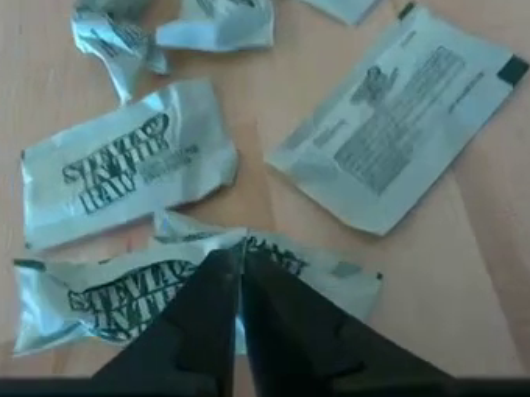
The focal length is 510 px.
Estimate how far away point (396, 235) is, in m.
0.116
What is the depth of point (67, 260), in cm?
13.2
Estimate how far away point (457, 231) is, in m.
0.114
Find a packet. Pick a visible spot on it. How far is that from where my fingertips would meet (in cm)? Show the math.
Where the fingertips would meet: at (239, 273), depth ≈ 11.0 cm
Packet: at (367, 154), depth ≈ 12.4 cm
Forward = object depth - fingertip depth = 12.4 - 11.0 = 1.4 cm
Right of the fingertips ≈ 3.3 cm
Down from the fingertips ≈ -2.7 cm
Total distance = √(forward² + right² + down²) = √(1.4² + 3.3² + (-2.7)²) = 4.5 cm
